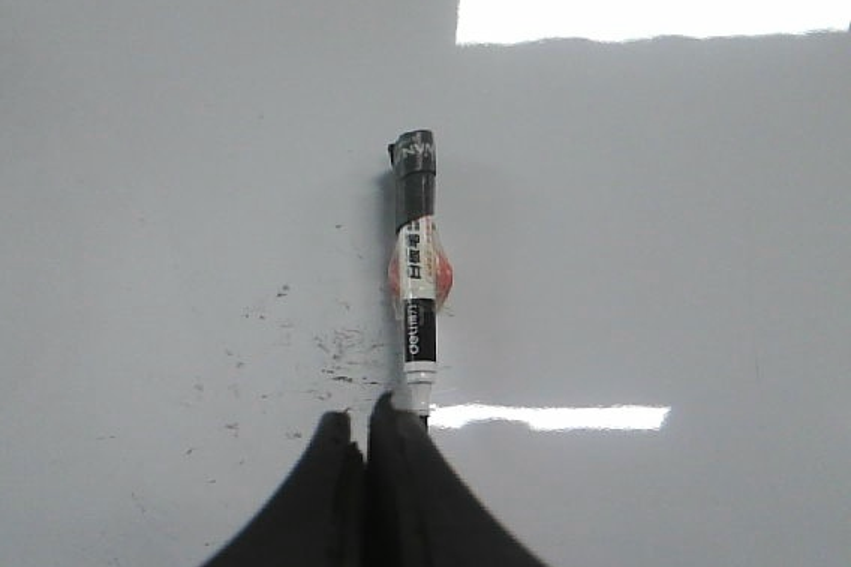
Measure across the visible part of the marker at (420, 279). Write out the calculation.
Real size ≈ 11.3 cm
Edges: (403, 135), (433, 382)
Size in pixels = √((433 - 403)² + (382 - 135)²) = 249 px
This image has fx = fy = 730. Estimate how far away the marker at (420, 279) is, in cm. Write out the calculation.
Depth = focal length × real size / size in pixels = 730 × 11.3 / 249 = 33.1 cm
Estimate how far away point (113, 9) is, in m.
0.378
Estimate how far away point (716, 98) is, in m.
0.371
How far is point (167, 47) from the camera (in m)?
0.374
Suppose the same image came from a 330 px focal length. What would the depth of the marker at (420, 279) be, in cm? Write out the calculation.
Depth = focal length × real size / size in pixels = 330 × 11.3 / 249 = 15.0 cm
